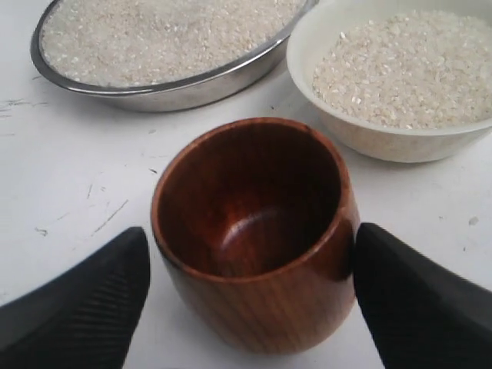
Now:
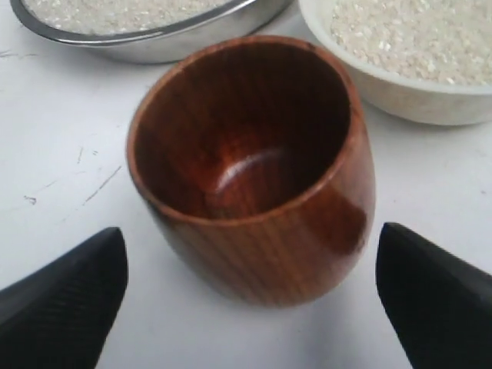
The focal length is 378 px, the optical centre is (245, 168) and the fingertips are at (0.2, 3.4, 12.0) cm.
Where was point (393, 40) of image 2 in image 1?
[363, 96]
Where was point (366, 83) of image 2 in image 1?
[341, 128]
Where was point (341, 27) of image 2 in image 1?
[321, 85]
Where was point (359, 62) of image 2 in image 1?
[336, 112]
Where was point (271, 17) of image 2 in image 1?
[262, 75]
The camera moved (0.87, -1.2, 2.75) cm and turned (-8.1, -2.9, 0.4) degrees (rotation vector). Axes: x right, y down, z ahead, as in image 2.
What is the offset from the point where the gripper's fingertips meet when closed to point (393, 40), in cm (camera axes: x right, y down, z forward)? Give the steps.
In image 1: (363, 96)
Lens distortion: small
Corrected for the turn = (363, 96) rotated by (8.1, 2.9, -0.4) degrees = (389, 36)
Parallax in x = 389 - 393 = -4 px, too small to triangulate
Depth ≈ 16.7 cm
Right of the camera = (x - centre x) · depth / focal length = (393 - 245) · 16.7 / 378 = 6.5 cm
Down from the camera = (y - centre y) · depth / focal length = (40 - 168) · 16.7 / 378 = -5.7 cm
From the fingertips = (right, down, depth) - fingertips = (6.5, -5.7, 16.7) - (0.2, 3.4, 12.0) = (6.3, -9.1, 4.7) cm
Between the fingers? no
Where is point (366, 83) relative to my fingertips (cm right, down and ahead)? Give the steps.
In image 1: (341, 128)
Lens distortion: small
Corrected for the turn = (341, 128) rotated by (8.1, 2.9, -0.4) degrees = (364, 71)
Parallax in y = 71 - 83 = -12 px
Pixels from centre = 71 - 168 = -97 px
Depth = (focal length · move down - pixels from centre · move ahead) / parallax = (378 · (-1.2) - (-97) · 2.75) / (-12) = (-453.6 - (-266.75)) / (-12) = -186.85 / (-12) = 15.6 cm
Right of the camera = (x - centre x) · depth / focal length = (366 - 245) · 15.6 / 378 = 5.0 cm
Down from the camera = (y - centre y) · depth / focal length = (83 - 168) · 15.6 / 378 = -3.5 cm
From the fingertips = (right, down, depth) - fingertips = (5.0, -3.5, 15.6) - (0.2, 3.4, 12.0) = (4.8, -6.9, 3.6) cm
Between the fingers? no
